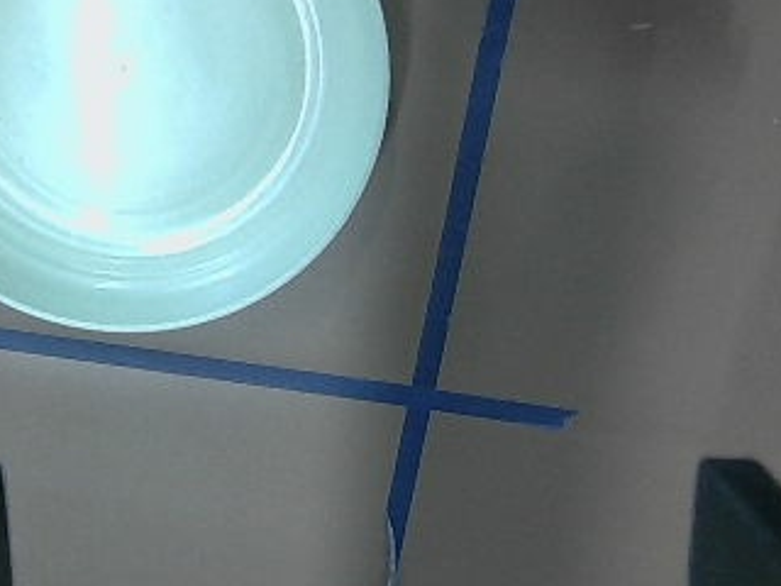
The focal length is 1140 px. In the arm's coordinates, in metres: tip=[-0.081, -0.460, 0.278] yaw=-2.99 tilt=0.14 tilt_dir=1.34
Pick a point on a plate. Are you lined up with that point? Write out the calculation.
Plate: pixel (113, 37)
Where the gripper would land: (352, 76)
Gap right in the picture ≈ -0.087 m
Gap up in the picture ≈ 0.012 m
Picture right, in the arm's axes = (cos(yaw), sin(yaw)) = (cos(-2.99), sin(-2.99)) = (-0.989, -0.151)
Picture up, in the arm's axes = (-sin(yaw), cos(yaw)) = (0.151, -0.989)
Move = gap right · picture right + gap up · picture up = -0.087 · (-0.989, -0.151) + 0.012 · (0.151, -0.989) = (0.088, 0.001) m
New position = tip + move = (-0.081, -0.460) + (0.088, 0.001) = (0.007, -0.459) m
Distance to move = √(0.088² + 0.001²) = 0.088 m
Lined up (within 0.02 m)? 0.088 ≥ 0.02, so no
